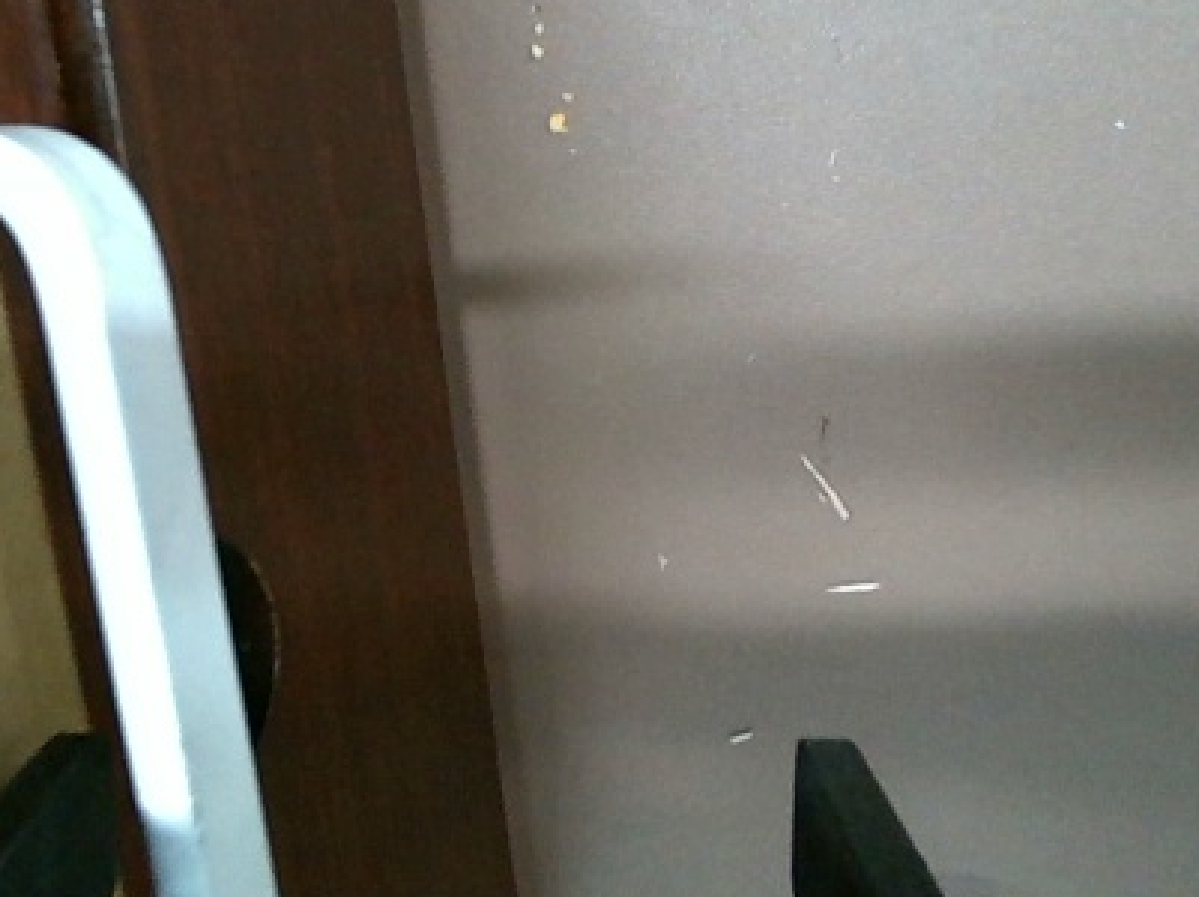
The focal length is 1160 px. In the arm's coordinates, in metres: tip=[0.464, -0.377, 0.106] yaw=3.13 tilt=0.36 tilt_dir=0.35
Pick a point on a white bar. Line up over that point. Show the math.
White bar: at (136, 491)
Where the gripper would land: (650, 491)
Gap right in the picture ≈ -0.016 m
Gap up in the picture ≈ 0.054 m
Picture right, in the arm's axes = (cos(yaw), sin(yaw)) = (cos(3.13), sin(3.13)) = (-1.000, 0.012)
Picture up, in the arm's axes = (-sin(yaw), cos(yaw)) = (-0.012, -1.000)
Move = gap right * picture right + gap up * picture up = -0.016 * (-1.000, 0.012) + 0.054 * (-0.012, -1.000) = (0.015, -0.054) m
New position = tip + move = (0.464, -0.377) + (0.015, -0.054) = (0.479, -0.431) m
Distance to move = sqrt(0.015^2 + (-0.054)^2) = 0.056 m
Lined up already (within 0.02 m)? 0.056 >= 0.02, so no
